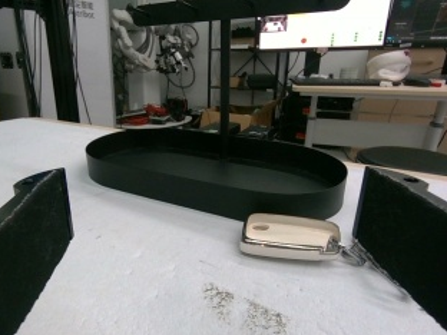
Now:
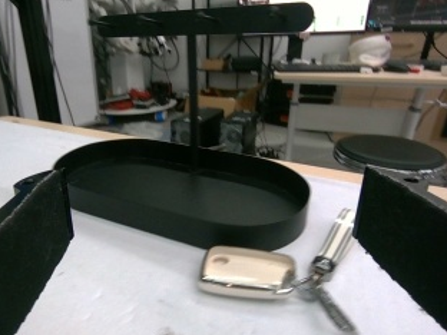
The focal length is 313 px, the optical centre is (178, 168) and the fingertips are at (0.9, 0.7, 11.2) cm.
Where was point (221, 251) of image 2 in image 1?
[260, 219]
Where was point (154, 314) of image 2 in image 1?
[196, 271]
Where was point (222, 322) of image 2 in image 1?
[268, 280]
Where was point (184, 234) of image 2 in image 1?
[219, 206]
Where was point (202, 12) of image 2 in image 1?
out of view
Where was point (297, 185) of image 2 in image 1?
[331, 169]
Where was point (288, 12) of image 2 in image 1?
out of view
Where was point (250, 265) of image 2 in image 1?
[292, 231]
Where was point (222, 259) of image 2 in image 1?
[262, 227]
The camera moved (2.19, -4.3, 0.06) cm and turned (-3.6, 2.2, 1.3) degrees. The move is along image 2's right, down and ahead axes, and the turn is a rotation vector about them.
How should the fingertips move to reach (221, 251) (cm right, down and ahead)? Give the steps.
In image 1: (260, 219)
Lens distortion: small
Corrected for the turn = (260, 219) rotated by (3.6, -2.2, -1.3) degrees = (248, 197)
Shift in y = 197 - 251 = -54 px
Pixels from centre = 197 - 168 = 29 px
Depth = (focal length × move down - pixels from centre × move ahead) / shift = (313 × (-4.3) - 29 × 0.06) / (-54) = (-1345.9 - 1.74) / (-54) = -1347.64 / (-54) = 25.0 cm
Right of the camera = (x - centre x) × depth / focal length = (221 - 178) × 25.0 / 313 = 3.4 cm
Down from the camera = (y - centre y) × depth / focal length = (251 - 168) × 25.0 / 313 = 6.6 cm
From the fingertips = (right, down, depth) - fingertips = (3.4, 6.6, 25.0) - (0.9, 0.7, 11.2) = (2.5, 5.9, 13.8) cm
Is that point where the fingertips would close? no
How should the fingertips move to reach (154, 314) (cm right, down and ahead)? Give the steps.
In image 1: (196, 271)
Lens distortion: small
Corrected for the turn = (196, 271) rotated by (3.6, -2.2, -1.3) degrees = (186, 249)
Shift in y = 249 - 314 = -65 px
Pixels from centre = 249 - 168 = 81 px
Depth = (focal length × move down - pixels from centre × move ahead) / shift = (313 × (-4.3) - 81 × 0.06) / (-65) = (-1345.9 - 4.86) / (-65) = -1350.76 / (-65) = 20.8 cm
Right of the camera = (x - centre x) × depth / focal length = (154 - 178) × 20.8 / 313 = -1.6 cm
Down from the camera = (y - centre y) × depth / focal length = (314 - 168) × 20.8 / 313 = 9.7 cm
From the fingertips = (right, down, depth) - fingertips = (-1.6, 9.7, 20.8) - (0.9, 0.7, 11.2) = (-2.5, 9.0, 9.6) cm
Is that point where the fingertips would close? no
